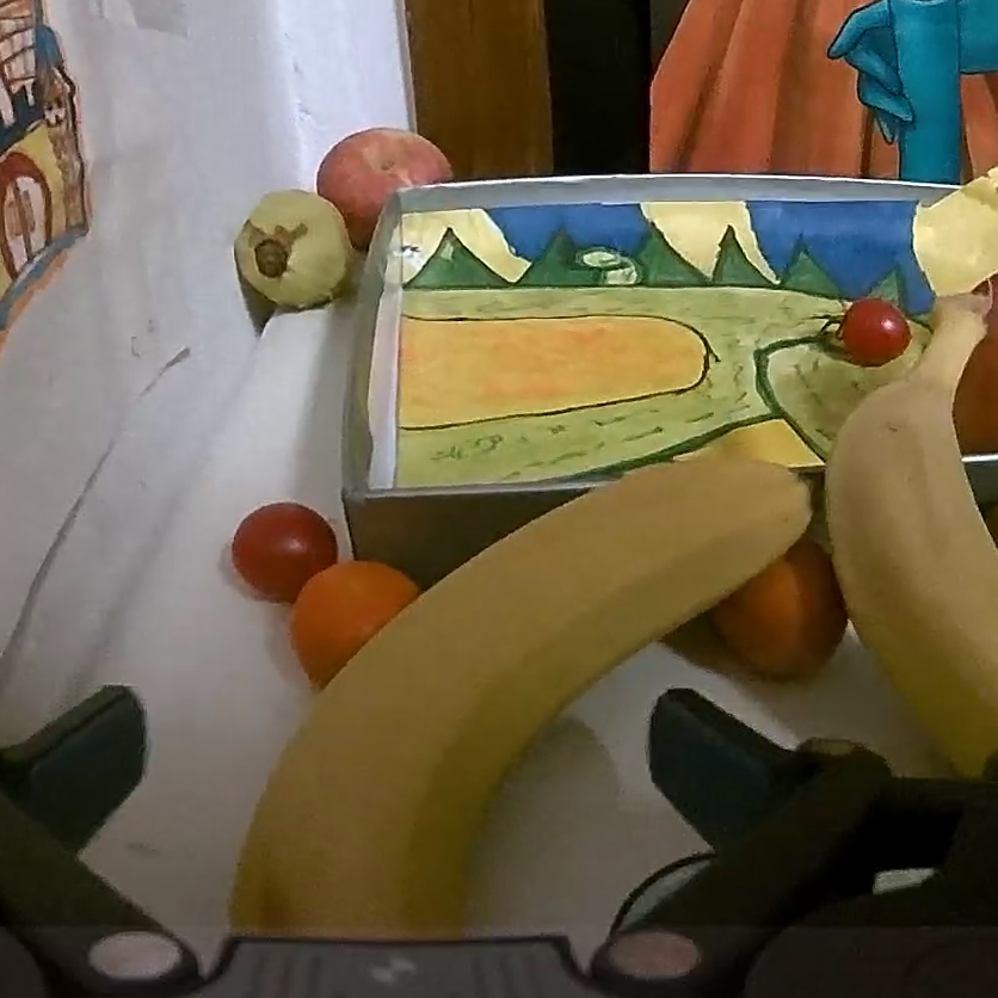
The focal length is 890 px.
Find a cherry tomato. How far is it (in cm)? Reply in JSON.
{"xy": [283, 542], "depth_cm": 21.5}
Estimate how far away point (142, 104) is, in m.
0.257
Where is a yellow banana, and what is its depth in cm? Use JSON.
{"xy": [900, 439], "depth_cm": 15.6}
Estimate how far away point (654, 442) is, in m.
0.264
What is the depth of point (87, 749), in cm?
12.2
